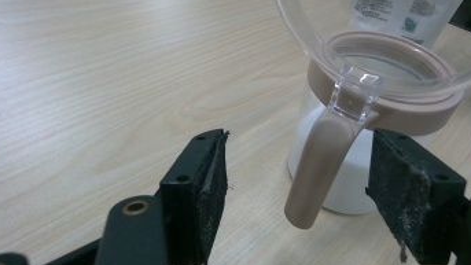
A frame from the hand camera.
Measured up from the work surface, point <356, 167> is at 1.8in.
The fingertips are 3.4in off the work surface.
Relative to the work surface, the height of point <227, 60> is 0.0in.
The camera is 6.5in above the work surface.
